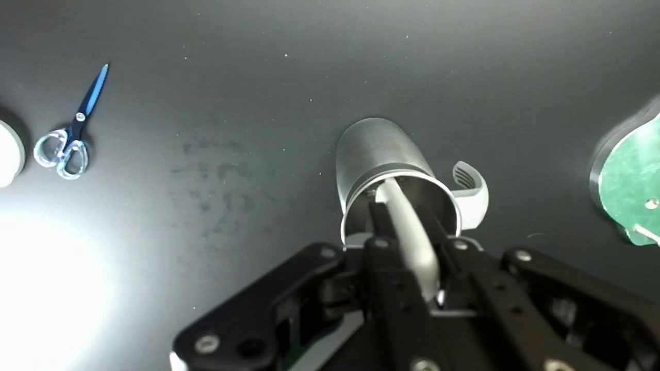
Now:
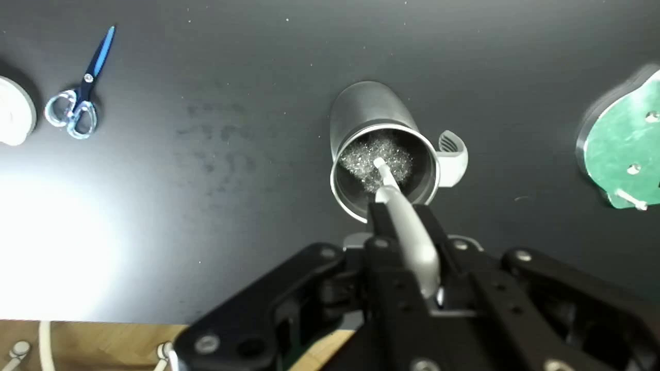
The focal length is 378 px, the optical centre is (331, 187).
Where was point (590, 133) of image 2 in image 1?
[604, 167]
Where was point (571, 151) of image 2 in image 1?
[585, 186]
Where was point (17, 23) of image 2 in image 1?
[9, 62]
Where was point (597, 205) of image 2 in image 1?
[615, 242]
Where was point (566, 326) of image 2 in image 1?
on the gripper
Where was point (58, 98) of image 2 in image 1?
[47, 137]
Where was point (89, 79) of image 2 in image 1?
[81, 118]
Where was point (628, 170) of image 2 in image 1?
[646, 204]
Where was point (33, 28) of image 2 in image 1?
[25, 67]
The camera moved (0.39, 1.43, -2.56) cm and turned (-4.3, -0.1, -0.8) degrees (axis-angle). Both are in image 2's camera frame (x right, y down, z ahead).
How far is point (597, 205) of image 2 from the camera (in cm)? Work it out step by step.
Same point in image 1: (615, 242)
Lens distortion: small
With the camera's turn undone = (615, 242) rotated by (4.3, 0.1, 0.8) degrees = (613, 217)
Disparity in x = 613 - 597 = 16 px
Pixels from centre = 613 - 331 = 282 px
Depth = (focal length × move right - pixels from centre × move ahead) / disparity = (378 × 0.39 - 282 × (-2.56)) / 16 = (147.42 - (-721.92)) / 16 = 869.34 / 16 = 54.3 cm
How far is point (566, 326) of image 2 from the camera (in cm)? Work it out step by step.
Same point in image 1: it moves with the camera, so can't triangulate
Estimated depth ≈ 10.8 cm
